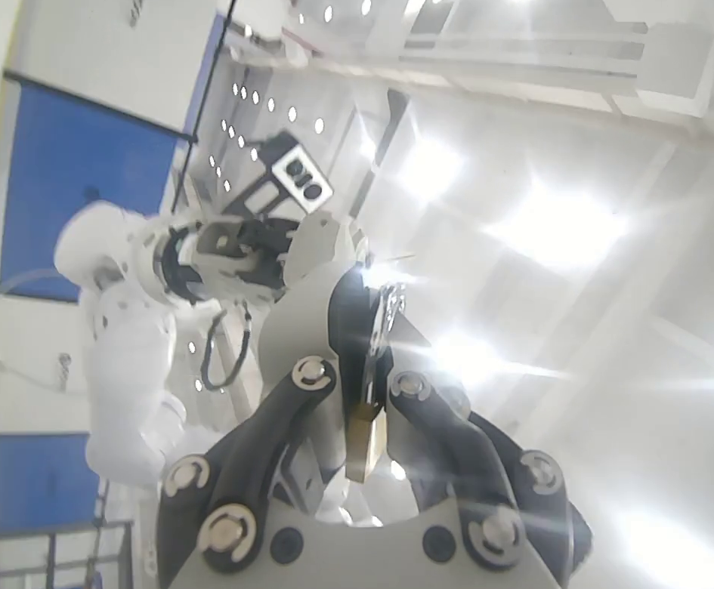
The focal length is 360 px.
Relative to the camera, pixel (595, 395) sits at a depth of 13.6 ft.
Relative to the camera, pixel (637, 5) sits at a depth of 9.3 ft.
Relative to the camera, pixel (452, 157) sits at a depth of 15.8 ft.
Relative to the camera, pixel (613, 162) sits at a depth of 12.7 ft.
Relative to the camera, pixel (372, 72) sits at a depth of 16.8 ft.
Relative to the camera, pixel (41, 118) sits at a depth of 7.3 ft.
